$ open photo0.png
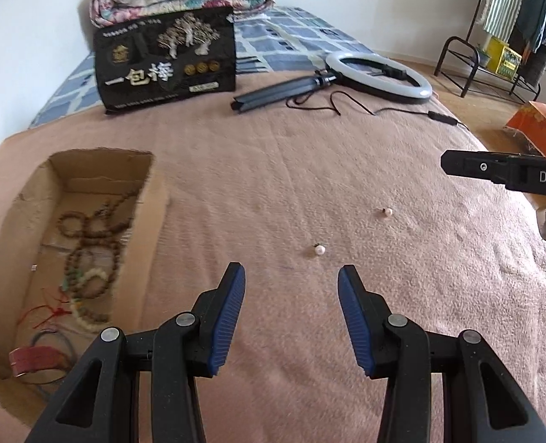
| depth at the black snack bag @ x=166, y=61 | 13.5 in |
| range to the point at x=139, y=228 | 7.5 in |
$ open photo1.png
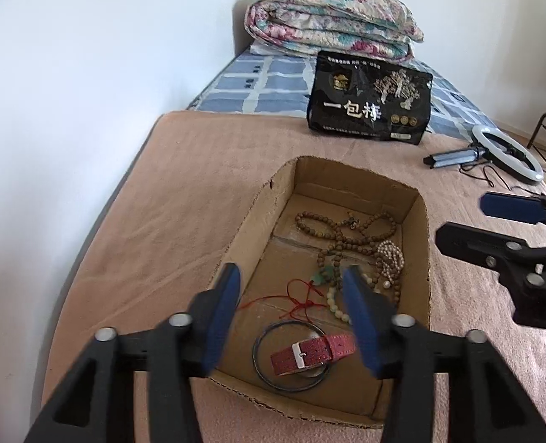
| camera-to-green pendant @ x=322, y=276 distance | 11.0 in |
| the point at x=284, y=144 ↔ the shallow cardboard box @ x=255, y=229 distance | 9.1 in |
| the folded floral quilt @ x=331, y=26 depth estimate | 32.7 in |
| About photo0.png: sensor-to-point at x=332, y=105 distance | 16.1 in |
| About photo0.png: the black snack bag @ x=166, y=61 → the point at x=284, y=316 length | 16.2 in |
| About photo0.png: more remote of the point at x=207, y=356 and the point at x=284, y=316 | the point at x=284, y=316 |
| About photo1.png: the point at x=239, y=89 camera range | 26.7 in |
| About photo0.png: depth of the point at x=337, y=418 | 6.3 in |
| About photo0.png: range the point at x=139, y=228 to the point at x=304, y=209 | 6.6 in |
